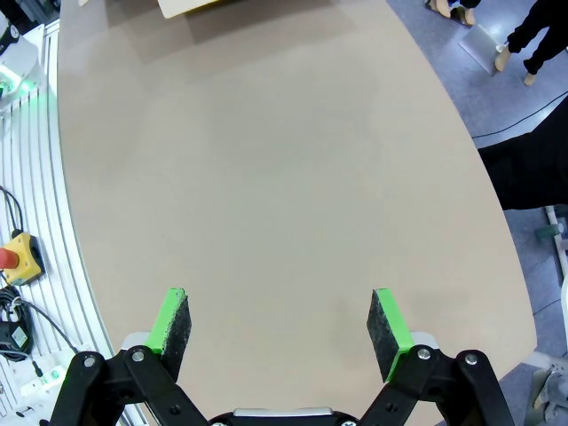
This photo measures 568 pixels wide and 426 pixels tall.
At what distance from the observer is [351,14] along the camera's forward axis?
0.460 metres

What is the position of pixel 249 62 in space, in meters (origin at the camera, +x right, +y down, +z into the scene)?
(-0.052, -0.233, 0.436)

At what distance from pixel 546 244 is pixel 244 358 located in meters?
1.709

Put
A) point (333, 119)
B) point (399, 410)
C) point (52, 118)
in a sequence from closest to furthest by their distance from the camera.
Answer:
point (399, 410) → point (333, 119) → point (52, 118)

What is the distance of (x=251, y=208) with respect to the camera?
15.84 inches

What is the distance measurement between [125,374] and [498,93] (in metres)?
2.051

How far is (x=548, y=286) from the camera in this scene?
1.249 metres

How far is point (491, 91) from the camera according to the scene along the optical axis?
1465 millimetres

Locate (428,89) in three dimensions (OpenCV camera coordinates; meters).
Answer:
(0.232, -0.210, 0.452)

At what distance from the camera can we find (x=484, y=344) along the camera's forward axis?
15.30 inches

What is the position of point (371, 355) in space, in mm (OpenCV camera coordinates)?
(113, 177, 379)

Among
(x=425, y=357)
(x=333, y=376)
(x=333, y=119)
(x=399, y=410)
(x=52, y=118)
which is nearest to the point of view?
(x=399, y=410)

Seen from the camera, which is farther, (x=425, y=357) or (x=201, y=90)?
(x=201, y=90)

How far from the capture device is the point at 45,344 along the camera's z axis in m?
0.480

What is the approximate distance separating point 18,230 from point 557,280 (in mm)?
2191

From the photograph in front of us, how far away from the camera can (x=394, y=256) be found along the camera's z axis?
403 millimetres

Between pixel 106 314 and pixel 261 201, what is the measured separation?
10.19 inches

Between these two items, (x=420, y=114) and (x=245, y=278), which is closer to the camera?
(x=245, y=278)

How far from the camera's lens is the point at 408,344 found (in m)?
0.099

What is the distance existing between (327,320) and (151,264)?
0.767 ft

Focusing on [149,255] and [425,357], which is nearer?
[425,357]

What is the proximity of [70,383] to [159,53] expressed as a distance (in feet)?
1.629

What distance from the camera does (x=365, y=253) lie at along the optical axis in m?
0.402
